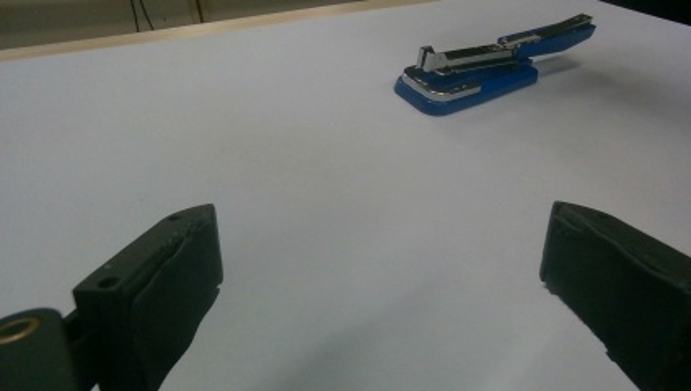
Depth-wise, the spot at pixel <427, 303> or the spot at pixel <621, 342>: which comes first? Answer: The spot at pixel <621, 342>.
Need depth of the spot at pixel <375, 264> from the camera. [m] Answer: 0.173 m.
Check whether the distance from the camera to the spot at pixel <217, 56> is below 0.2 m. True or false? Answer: False.
